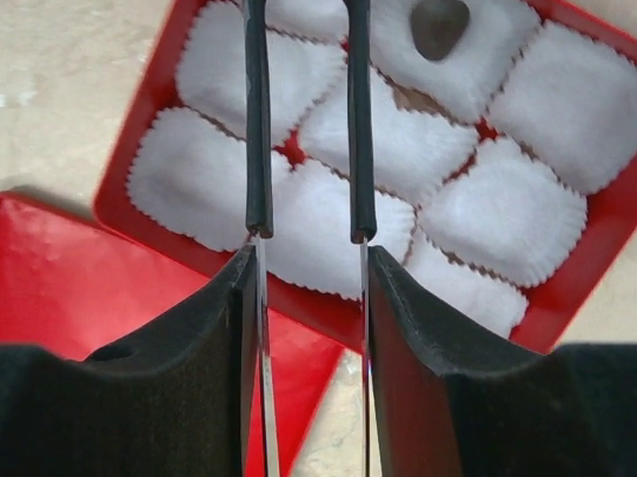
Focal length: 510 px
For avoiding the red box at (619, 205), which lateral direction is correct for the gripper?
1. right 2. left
2
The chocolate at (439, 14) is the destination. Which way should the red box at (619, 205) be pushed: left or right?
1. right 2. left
2
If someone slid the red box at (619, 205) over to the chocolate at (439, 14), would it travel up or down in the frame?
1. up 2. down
1
